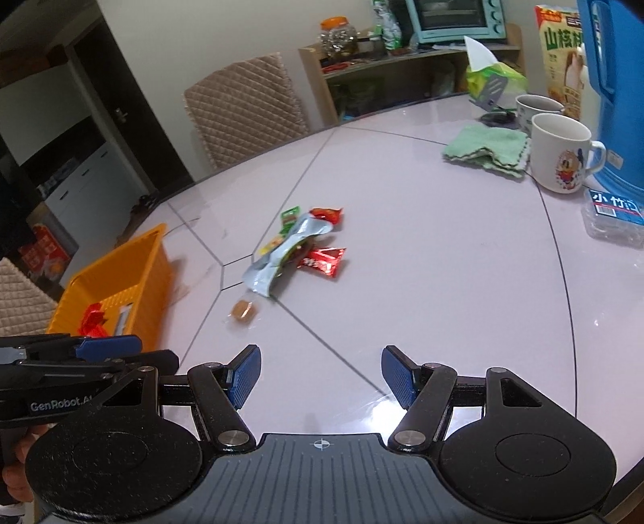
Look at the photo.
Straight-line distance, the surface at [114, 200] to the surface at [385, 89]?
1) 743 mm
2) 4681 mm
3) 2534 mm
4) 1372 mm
3
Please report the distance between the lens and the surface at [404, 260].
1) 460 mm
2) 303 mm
2
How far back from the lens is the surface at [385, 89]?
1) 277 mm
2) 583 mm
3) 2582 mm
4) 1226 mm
4
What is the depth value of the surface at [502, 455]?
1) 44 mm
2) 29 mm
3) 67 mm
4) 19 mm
1
